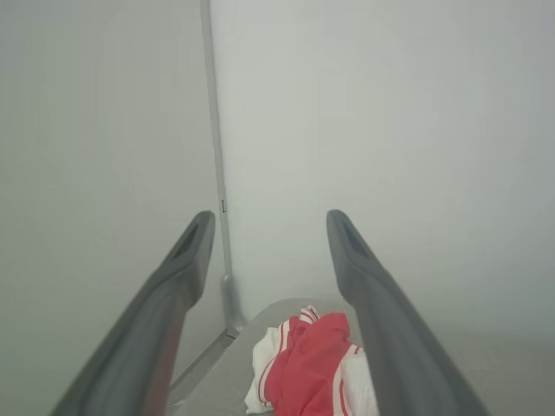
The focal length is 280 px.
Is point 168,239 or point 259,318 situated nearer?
point 259,318

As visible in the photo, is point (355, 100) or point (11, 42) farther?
point (355, 100)

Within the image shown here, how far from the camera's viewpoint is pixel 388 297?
0.221 ft

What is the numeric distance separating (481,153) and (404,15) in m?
0.301

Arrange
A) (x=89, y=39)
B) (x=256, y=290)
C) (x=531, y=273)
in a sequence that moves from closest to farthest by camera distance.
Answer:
(x=89, y=39) → (x=531, y=273) → (x=256, y=290)

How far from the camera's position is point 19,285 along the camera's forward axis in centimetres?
40.9

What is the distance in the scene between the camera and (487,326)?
1.921 ft

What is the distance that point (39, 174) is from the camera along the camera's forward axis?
1.352 ft

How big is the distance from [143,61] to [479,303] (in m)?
0.842

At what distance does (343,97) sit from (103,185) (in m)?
0.506

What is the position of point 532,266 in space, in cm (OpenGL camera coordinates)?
(48.8, -11.2, -52.2)

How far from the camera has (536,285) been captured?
1.728ft

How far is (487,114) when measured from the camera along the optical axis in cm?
49.7

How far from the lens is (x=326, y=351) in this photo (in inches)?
13.24

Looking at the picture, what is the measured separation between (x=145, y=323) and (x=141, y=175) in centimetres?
56.7

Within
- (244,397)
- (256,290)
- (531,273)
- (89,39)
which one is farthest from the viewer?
(256,290)

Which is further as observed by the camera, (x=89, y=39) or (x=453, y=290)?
(x=453, y=290)

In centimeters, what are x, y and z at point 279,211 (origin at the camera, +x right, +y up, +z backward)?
(0.4, -0.7, -74.6)

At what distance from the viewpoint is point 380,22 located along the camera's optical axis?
0.535 m

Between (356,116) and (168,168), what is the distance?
42.7 centimetres

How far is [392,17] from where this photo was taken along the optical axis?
52.5 centimetres

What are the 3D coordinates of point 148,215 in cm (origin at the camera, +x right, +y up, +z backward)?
(-27.1, -1.4, -59.4)

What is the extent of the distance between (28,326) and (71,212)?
7.21 inches
